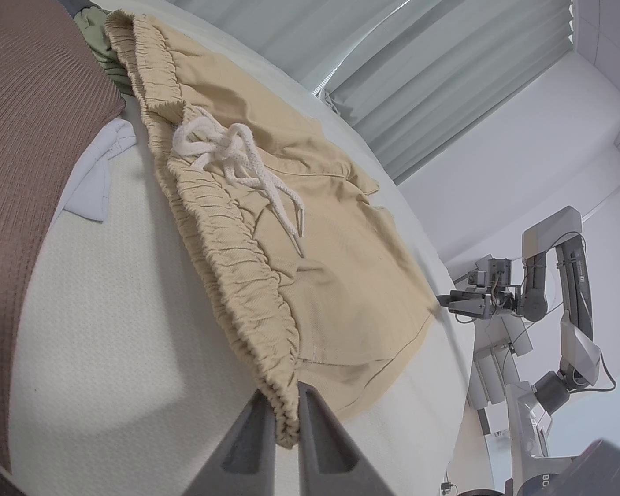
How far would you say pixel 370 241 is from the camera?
0.286 m

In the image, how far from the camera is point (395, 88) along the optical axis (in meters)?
1.323

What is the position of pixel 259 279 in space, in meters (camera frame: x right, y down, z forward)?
(-0.023, 0.015, 0.103)

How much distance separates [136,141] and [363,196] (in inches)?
10.89

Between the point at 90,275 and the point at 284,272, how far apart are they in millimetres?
93

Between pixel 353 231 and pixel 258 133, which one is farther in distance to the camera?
pixel 353 231

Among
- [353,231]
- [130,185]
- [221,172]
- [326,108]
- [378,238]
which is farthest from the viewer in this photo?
[326,108]

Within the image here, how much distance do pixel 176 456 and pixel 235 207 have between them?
119 mm

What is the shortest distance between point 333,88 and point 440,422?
5.123 feet

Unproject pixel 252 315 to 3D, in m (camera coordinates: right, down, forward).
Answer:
(-0.023, 0.027, 0.088)

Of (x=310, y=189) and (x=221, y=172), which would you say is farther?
(x=310, y=189)

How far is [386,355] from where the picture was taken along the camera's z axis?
18.2cm

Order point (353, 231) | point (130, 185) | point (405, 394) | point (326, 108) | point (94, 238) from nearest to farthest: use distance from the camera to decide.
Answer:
point (94, 238)
point (130, 185)
point (405, 394)
point (353, 231)
point (326, 108)

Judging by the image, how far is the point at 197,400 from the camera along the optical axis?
7.0cm

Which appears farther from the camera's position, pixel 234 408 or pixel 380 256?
pixel 380 256

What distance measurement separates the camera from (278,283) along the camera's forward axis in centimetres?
11.6

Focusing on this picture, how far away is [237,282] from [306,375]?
0.204ft

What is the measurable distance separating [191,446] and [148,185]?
130 mm

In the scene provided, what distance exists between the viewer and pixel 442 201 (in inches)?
81.30

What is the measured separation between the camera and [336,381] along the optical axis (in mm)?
122

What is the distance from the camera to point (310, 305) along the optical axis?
0.131 metres

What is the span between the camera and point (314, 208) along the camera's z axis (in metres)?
0.216

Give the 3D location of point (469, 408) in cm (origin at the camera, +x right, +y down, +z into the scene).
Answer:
(166.6, 154.8, 172.5)
